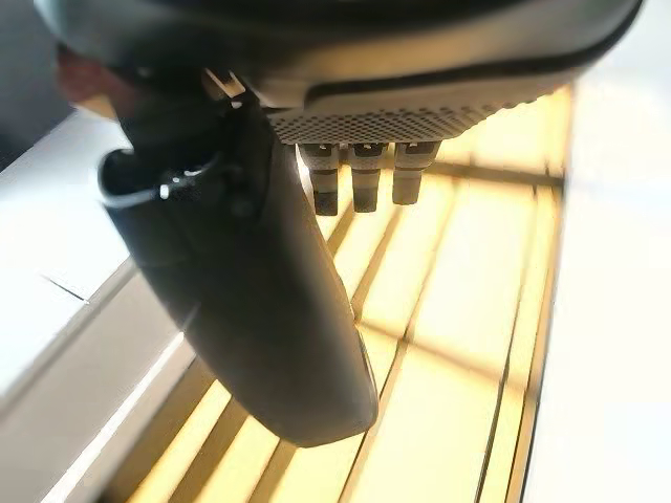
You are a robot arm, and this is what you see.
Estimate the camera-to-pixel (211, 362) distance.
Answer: 7.0 cm
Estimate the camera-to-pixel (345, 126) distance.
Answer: 7.2 cm
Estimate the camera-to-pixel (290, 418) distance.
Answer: 8.6 cm
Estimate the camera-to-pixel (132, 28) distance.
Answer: 3.9 cm
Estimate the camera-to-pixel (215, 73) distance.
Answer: 4.6 cm
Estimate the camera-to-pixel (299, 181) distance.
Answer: 6.8 cm
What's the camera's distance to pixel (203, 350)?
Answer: 6.7 cm
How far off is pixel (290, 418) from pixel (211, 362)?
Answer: 3.1 cm
